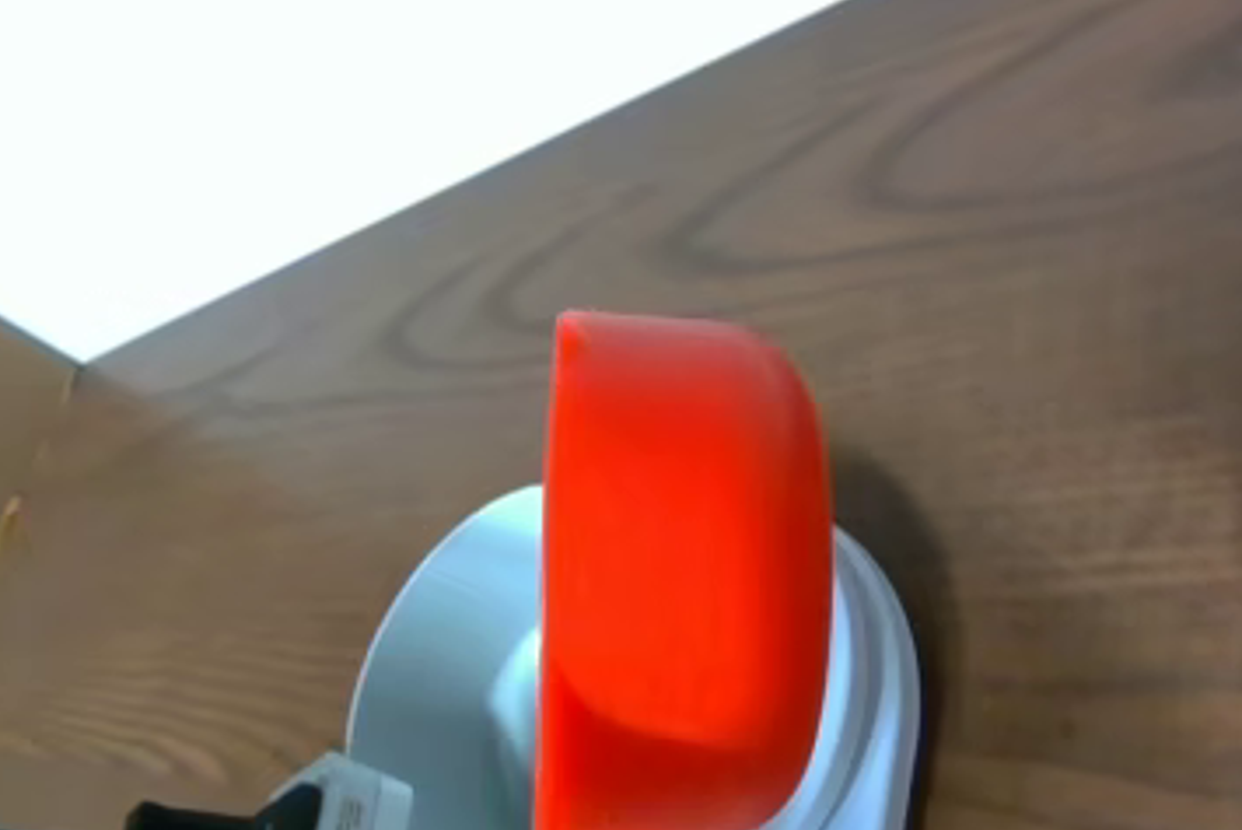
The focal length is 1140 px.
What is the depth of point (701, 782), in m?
0.091
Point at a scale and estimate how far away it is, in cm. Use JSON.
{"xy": [876, 796], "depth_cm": 28.2}
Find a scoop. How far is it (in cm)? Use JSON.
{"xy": [683, 586], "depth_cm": 9.1}
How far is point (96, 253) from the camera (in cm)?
83.3
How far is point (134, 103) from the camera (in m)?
0.658
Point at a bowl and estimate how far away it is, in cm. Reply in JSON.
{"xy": [435, 670], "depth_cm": 35.3}
